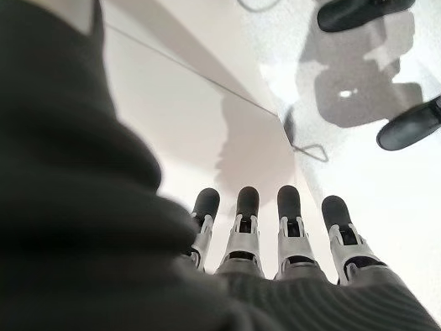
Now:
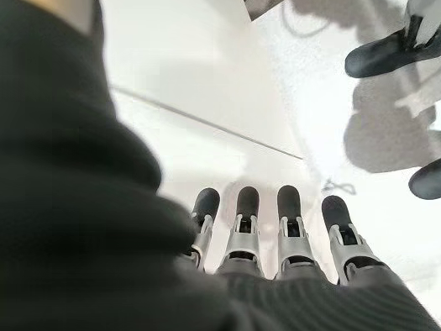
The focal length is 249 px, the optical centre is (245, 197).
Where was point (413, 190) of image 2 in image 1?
[380, 143]
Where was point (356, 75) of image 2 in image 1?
[329, 29]
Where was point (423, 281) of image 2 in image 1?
[388, 225]
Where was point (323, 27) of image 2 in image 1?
out of view
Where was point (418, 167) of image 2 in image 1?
[385, 120]
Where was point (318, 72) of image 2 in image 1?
[291, 27]
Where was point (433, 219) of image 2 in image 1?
[397, 169]
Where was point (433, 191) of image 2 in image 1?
[397, 143]
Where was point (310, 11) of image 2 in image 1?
out of view
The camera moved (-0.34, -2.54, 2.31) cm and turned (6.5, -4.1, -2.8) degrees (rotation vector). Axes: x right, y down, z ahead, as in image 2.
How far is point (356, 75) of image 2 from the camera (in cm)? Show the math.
Match in image 1: (329, 29)
Lens distortion: small
With the camera's turn undone = (329, 29) rotated by (-6.5, 4.1, 2.8) degrees = (350, 68)
Shift in y = 68 - 75 = -7 px, too small to triangulate
Depth by eye ≈ 49.2 cm
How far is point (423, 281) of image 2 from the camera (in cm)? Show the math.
Match in image 1: (388, 225)
Lens distortion: small
With the camera's turn undone = (388, 225) rotated by (-6.5, 4.1, 2.8) degrees = (414, 264)
Shift in y = 264 - 281 = -17 px
Pixels from centre = 264 - 197 = 67 px
Depth = (focal length × move down - pixels from centre × move ahead) / shift = (249 × (-2.54) - 67 × 2.31) / (-17) = (-632.46 - 154.77) / (-17) = -787.23 / (-17) = 46.3 cm
